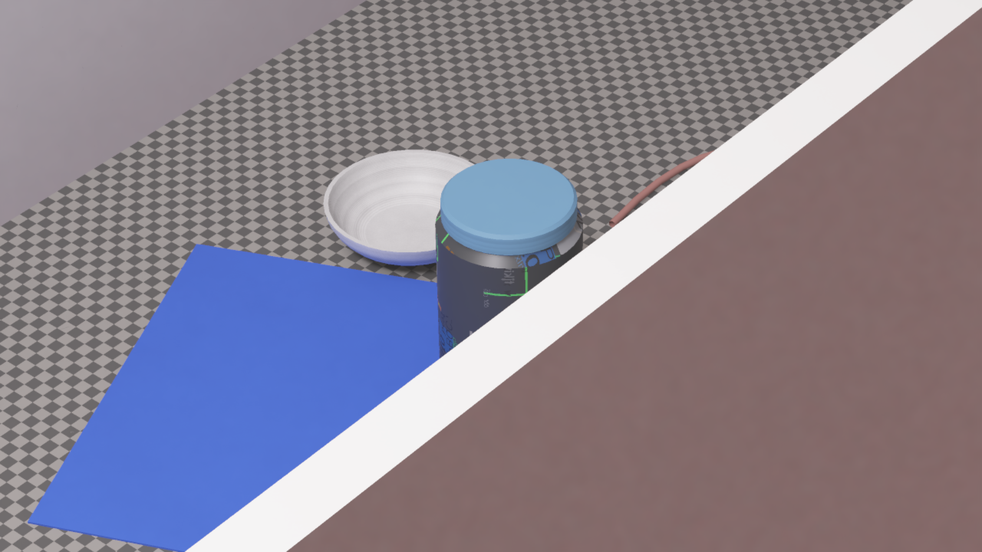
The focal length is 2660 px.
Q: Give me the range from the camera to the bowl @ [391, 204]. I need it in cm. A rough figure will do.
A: 177 centimeters.
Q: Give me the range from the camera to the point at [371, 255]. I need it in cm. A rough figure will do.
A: 170 centimeters.
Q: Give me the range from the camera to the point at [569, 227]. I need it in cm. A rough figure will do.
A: 154 centimeters.
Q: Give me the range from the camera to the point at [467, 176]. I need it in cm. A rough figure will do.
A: 157 centimeters.
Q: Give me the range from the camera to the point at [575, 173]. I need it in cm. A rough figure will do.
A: 181 centimeters.
